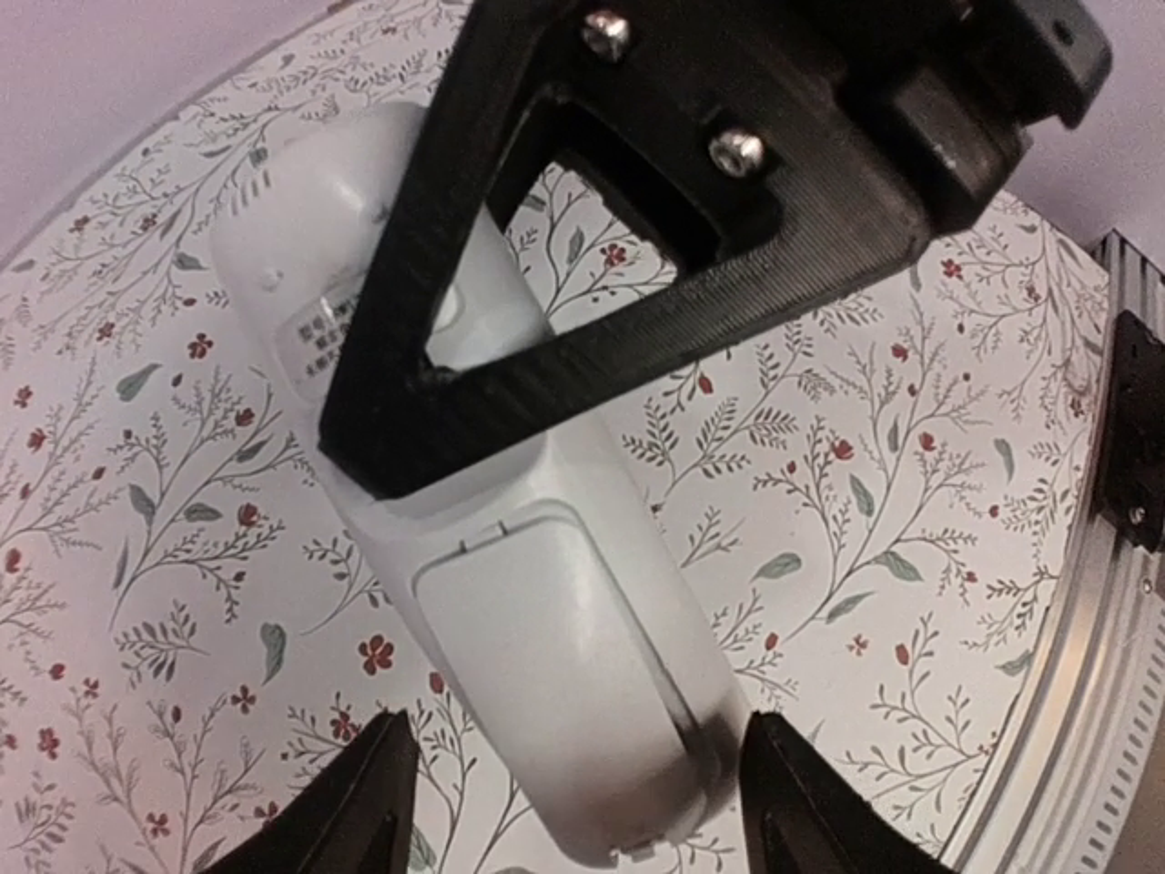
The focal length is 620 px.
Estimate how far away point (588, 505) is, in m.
0.087
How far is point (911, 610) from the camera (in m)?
0.267
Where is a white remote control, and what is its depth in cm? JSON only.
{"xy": [547, 638], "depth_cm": 8.7}
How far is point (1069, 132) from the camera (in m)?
0.383
